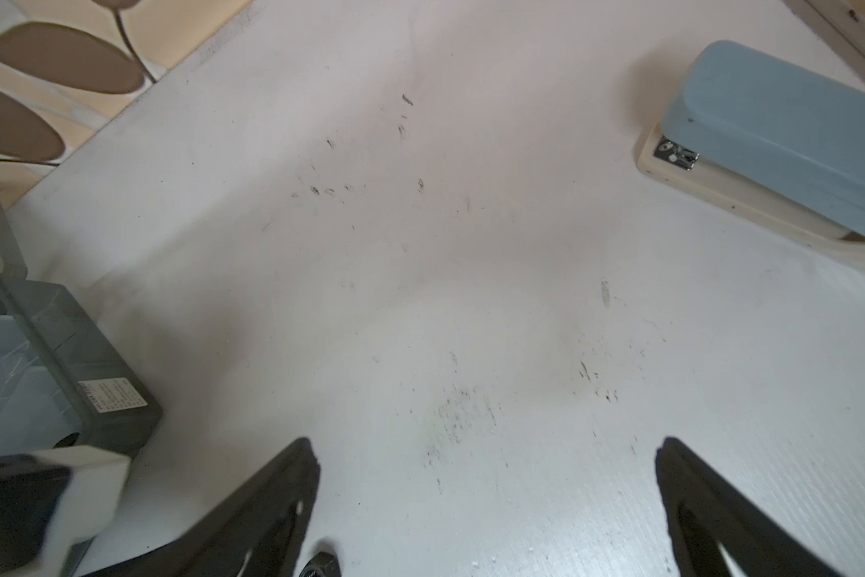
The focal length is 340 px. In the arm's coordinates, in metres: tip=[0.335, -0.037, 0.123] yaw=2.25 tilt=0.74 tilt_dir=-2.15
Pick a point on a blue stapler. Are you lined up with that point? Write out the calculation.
Blue stapler: pixel (776, 143)
Going straight down, the gripper lands at: (536, 404)
Gap right in the picture ≈ 0.104 m
Gap up in the picture ≈ 0.102 m
Picture right, in the arm's axes = (cos(yaw), sin(yaw)) = (cos(2.25), sin(2.25)) = (-0.628, 0.778)
Picture up, in the arm's axes = (-sin(yaw), cos(yaw)) = (-0.778, -0.628)
Move = gap right · picture right + gap up · picture up = 0.104 · (-0.628, 0.778) + 0.102 · (-0.778, -0.628) = (-0.145, 0.017) m
Target = tip + move = (0.335, -0.037) + (-0.145, 0.017) = (0.190, -0.020) m
Length of the move = √((-0.145)² + 0.017²) = 0.146 m
Lined up (within 0.02 m)? 0.146 ≥ 0.02, so no
